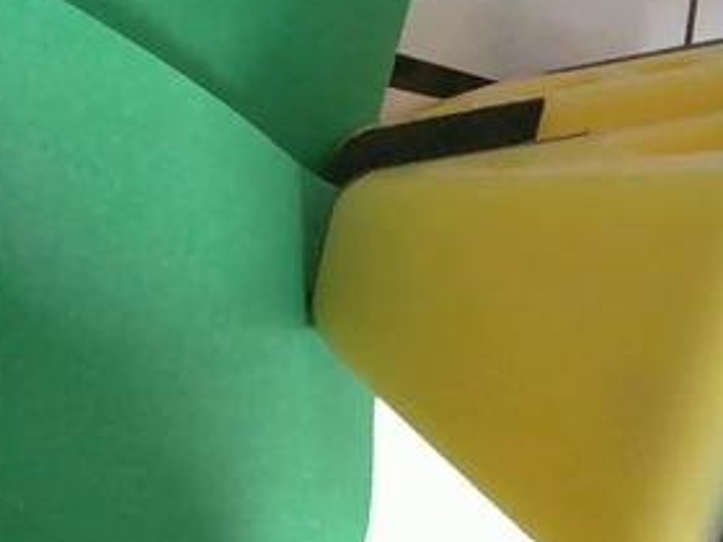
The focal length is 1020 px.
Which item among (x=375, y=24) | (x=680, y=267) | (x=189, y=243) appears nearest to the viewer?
(x=680, y=267)

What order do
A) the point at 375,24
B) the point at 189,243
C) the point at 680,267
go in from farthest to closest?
1. the point at 375,24
2. the point at 189,243
3. the point at 680,267

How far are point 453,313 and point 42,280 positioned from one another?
0.104 ft

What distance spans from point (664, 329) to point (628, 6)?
0.382ft

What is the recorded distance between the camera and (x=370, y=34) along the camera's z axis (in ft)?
0.37

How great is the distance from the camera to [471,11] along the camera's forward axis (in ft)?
0.43

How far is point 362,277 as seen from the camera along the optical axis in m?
0.09

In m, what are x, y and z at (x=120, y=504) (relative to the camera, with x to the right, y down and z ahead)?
(-0.021, 0.020, 0.085)

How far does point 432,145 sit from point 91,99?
40mm

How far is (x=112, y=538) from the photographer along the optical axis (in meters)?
0.09

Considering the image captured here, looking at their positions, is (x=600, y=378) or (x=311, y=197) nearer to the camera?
(x=600, y=378)

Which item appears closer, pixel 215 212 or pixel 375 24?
pixel 215 212

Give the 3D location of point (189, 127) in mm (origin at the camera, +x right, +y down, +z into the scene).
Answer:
(-15, -12, 86)

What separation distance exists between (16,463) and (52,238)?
1.8 cm

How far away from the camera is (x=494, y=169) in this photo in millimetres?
80

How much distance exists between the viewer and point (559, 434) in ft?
0.24

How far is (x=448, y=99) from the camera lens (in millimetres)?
130

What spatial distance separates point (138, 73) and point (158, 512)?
38 millimetres

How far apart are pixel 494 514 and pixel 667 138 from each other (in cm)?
8.8

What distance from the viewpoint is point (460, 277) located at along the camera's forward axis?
8.0 cm

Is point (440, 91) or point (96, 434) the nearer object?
point (96, 434)

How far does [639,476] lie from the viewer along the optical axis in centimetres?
6.9

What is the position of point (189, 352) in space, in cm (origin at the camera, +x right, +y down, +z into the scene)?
(-1.5, 0.7, 8.9)
